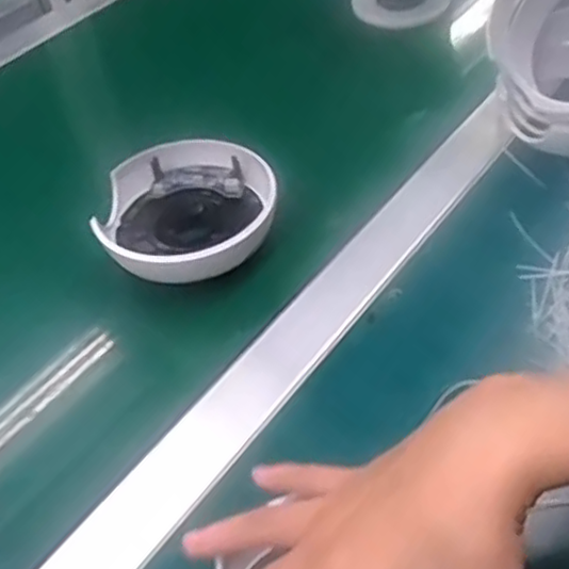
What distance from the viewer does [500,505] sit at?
0.247 m

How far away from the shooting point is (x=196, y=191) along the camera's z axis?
1.659 ft

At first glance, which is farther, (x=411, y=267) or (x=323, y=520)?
(x=411, y=267)

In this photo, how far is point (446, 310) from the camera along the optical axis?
43.4 cm

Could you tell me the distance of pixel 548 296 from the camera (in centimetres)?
43.3

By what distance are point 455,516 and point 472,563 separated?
0.017 metres

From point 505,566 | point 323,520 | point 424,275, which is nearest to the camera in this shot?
point 505,566

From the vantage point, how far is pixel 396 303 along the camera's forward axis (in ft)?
1.440

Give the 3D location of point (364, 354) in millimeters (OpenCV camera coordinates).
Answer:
(46, 40, 417)

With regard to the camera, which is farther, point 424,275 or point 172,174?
point 172,174

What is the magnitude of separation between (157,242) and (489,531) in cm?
30.4

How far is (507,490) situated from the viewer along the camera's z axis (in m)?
0.247

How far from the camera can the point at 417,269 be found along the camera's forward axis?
452 mm

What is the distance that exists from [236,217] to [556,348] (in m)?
0.223

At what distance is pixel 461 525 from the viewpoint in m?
0.246

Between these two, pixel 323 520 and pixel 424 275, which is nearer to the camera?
pixel 323 520

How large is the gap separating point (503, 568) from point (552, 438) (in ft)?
0.157

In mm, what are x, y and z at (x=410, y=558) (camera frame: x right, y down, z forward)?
(43, 94, 248)

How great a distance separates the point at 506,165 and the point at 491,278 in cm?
11.1

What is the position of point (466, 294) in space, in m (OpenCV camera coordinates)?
(0.111, 0.006, 0.440)

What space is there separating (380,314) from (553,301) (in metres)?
0.104

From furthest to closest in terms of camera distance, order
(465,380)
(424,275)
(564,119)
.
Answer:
(564,119) > (424,275) > (465,380)

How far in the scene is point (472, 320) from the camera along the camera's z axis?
43.0 cm
